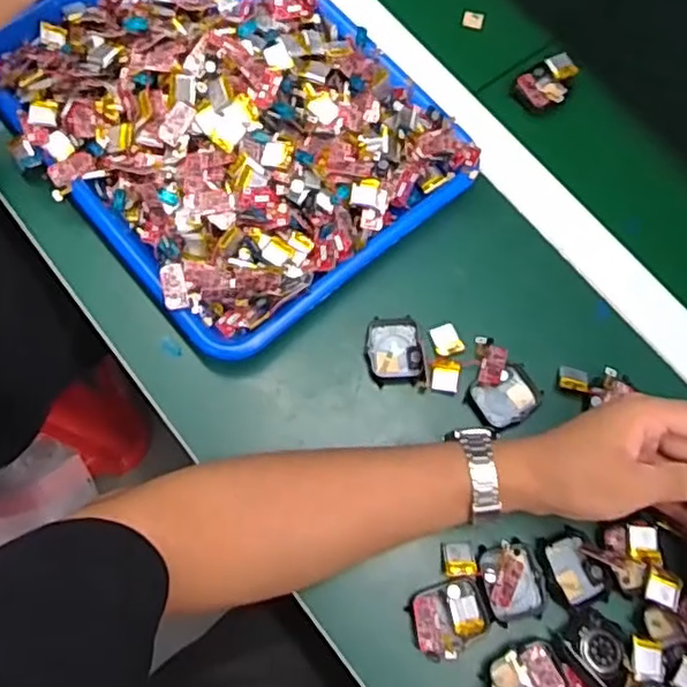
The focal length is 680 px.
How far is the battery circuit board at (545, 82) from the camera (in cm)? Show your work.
Opposite edges: (519, 102), (576, 66)
True size: about 5.5 cm
Size in pixels = sqrt((576 - 519)^2 + (102 - 66)^2) = 67 px
Distance = focal length * true size / size in pixels = 680 * 5.5 / 67 = 55.8 cm
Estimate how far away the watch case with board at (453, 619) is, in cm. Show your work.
Opposite edges: (414, 639), (487, 612)
True size: about 4.8 cm
Size in pixels = sqrt((487 - 414)^2 + (639 - 612)^2) = 78 px
Distance = focal length * true size / size in pixels = 680 * 4.8 / 78 = 41.8 cm
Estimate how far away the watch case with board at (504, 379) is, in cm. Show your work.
Opposite edges: (476, 338), (532, 413)
True size: about 6.5 cm
Size in pixels = sqrt((532 - 476)^2 + (413 - 338)^2) = 94 px
Distance = focal length * true size / size in pixels = 680 * 6.5 / 94 = 47.0 cm
